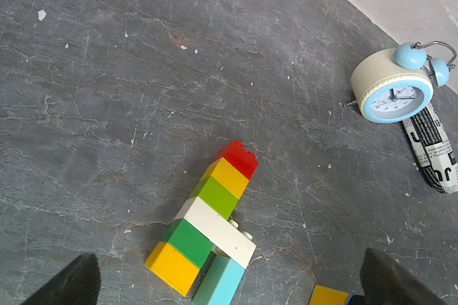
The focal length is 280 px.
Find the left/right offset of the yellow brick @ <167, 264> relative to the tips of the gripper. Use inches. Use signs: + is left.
+2

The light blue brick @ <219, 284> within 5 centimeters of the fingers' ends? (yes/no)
no

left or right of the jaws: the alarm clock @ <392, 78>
right

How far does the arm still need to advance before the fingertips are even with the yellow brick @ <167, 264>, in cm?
7

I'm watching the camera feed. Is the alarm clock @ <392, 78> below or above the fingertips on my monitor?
above

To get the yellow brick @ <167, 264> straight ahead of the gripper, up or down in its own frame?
down

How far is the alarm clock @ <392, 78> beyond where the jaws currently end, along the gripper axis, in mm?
241

